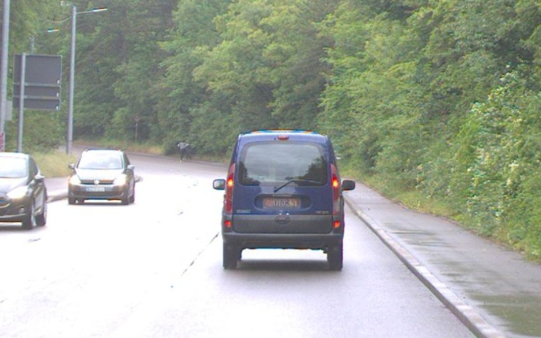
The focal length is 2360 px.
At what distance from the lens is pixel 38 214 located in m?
46.1

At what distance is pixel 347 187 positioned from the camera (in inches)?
1197

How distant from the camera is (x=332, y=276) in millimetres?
29837

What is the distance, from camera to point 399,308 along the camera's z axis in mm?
23633

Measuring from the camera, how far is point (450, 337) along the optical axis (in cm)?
1991

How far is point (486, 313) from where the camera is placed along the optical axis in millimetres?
21797
